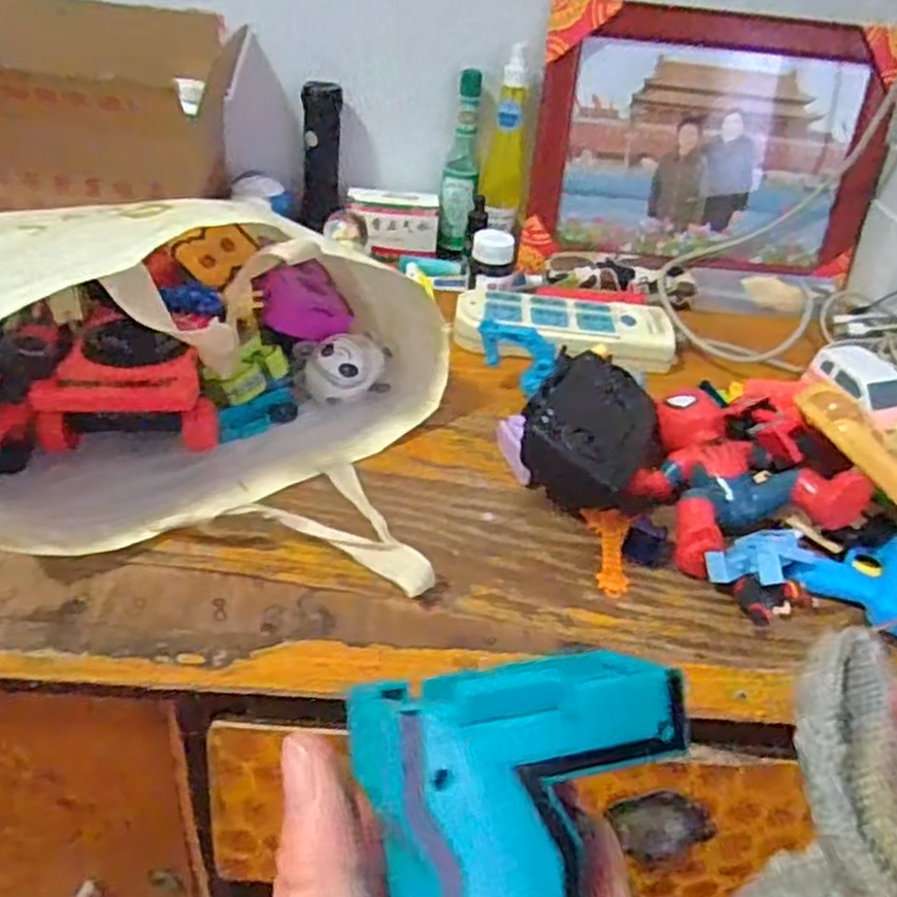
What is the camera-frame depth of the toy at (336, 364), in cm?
65.1
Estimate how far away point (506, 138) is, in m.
0.82
